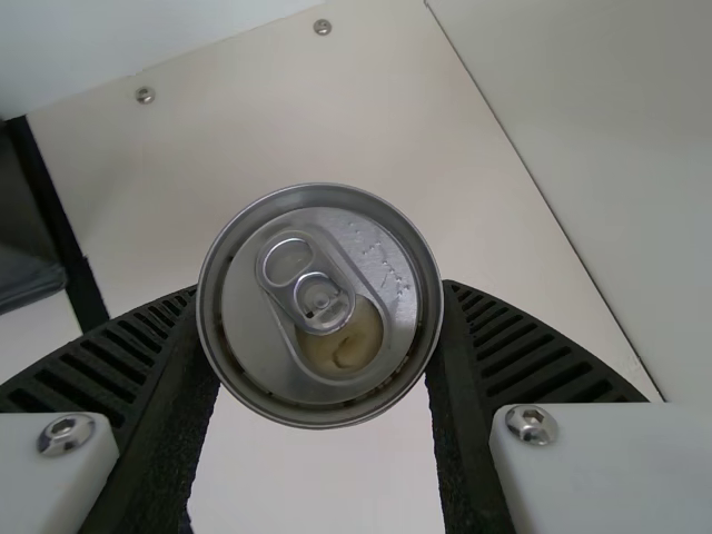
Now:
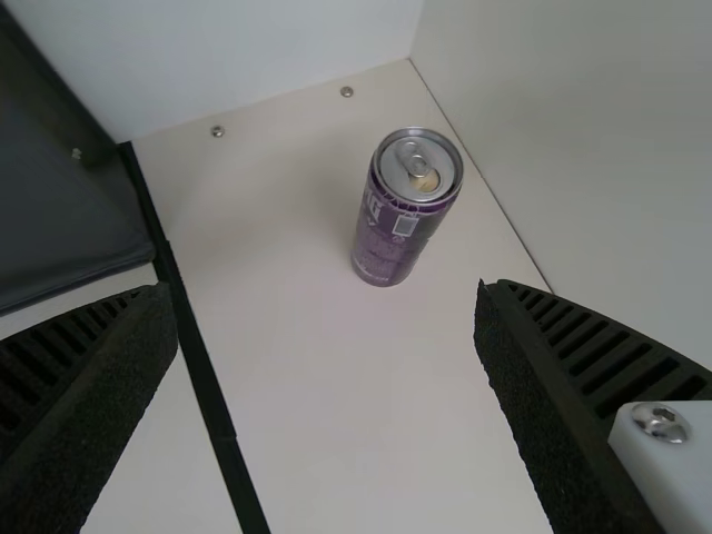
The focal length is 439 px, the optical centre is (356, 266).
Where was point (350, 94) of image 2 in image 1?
[327, 30]
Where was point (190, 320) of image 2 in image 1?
hidden
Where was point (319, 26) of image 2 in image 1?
out of view
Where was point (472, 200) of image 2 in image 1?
[497, 178]
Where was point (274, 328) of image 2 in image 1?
hidden
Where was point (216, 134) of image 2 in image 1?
[143, 99]
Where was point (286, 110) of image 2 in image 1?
[238, 60]
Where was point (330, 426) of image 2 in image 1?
[312, 503]
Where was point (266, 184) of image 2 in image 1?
[214, 169]
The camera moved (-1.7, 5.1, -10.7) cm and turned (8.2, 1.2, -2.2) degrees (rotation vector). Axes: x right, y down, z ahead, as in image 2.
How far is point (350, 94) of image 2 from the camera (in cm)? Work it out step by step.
Same point in image 1: (327, 30)
Lens distortion: small
Corrected for the turn = (327, 30) rotated by (-8.2, -1.2, 2.2) degrees = (327, 104)
Parallax in x = 327 - 350 = -23 px
Pixels from centre = 327 - 356 = -29 px
Depth = (focal length * move right - pixels from centre * move ahead) / parallax = (439 * (-1.7) - (-29) * (-10.7)) / (-23) = (-746.3 - 310.3) / (-23) = -1056.6 / (-23) = 45.9 cm
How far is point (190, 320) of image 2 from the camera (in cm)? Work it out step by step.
Same point in image 1: hidden, so can't triangulate
Depth ≈ 36.3 cm
